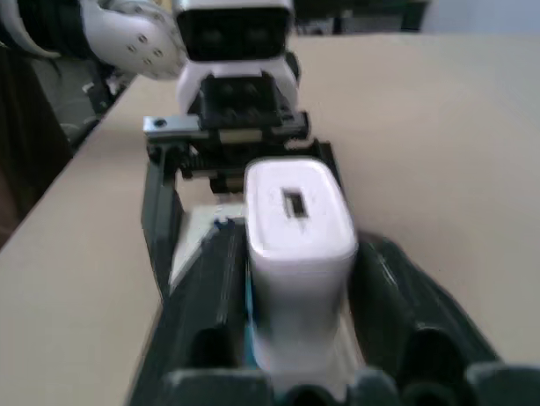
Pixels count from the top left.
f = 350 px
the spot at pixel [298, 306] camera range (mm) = 79
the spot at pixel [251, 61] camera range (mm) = 164
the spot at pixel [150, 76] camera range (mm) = 241
